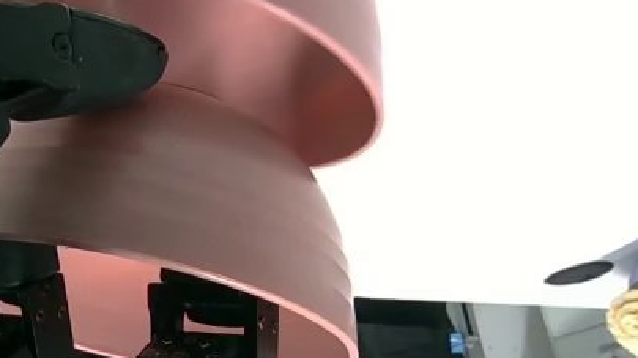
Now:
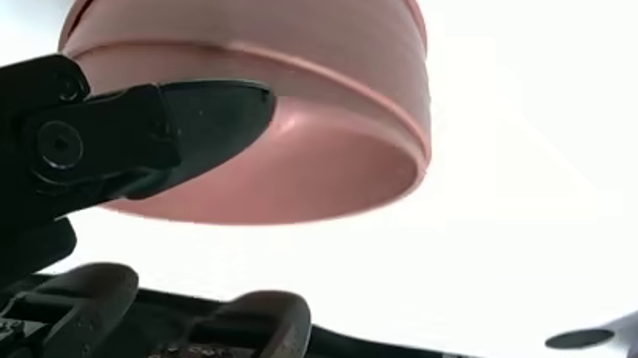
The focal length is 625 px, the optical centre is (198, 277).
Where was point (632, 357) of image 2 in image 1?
[633, 286]
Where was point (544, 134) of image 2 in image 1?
[521, 70]
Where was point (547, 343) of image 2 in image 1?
[547, 280]
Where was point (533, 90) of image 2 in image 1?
[504, 25]
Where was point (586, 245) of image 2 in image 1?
[576, 178]
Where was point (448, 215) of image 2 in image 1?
[431, 163]
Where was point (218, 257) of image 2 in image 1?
hidden
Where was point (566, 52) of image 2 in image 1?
out of view
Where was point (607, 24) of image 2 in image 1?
out of view
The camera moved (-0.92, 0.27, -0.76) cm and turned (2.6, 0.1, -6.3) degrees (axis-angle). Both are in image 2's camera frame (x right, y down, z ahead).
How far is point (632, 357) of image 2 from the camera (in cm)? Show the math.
In image 1: (633, 286)
Lens distortion: too large to triangulate
Depth by eye ≈ 52.9 cm
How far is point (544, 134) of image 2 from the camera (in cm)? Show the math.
In image 1: (521, 70)
Lens distortion: small
Corrected for the turn = (521, 70) rotated by (-2.6, -0.1, 6.3) degrees = (535, 137)
Parallax in x = 535 - 544 = -9 px, too small to triangulate
Depth by eye ≈ 33.6 cm
